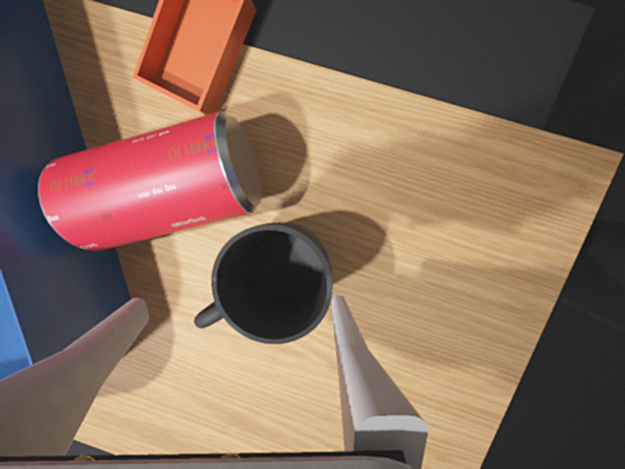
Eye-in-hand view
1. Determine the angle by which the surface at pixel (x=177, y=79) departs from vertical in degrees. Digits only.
90
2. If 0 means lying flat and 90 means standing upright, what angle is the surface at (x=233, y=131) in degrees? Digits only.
90
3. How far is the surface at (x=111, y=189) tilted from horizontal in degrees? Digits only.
2
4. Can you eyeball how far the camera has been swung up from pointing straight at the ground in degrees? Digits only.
10
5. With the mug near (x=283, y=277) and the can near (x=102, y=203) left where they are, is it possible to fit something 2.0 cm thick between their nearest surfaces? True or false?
false
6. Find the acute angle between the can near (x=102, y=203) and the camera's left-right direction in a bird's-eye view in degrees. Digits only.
14
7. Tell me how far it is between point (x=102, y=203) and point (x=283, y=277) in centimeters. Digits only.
12.8
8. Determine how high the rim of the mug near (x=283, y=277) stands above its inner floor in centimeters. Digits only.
5.9
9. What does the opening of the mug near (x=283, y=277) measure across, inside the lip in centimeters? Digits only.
6.6
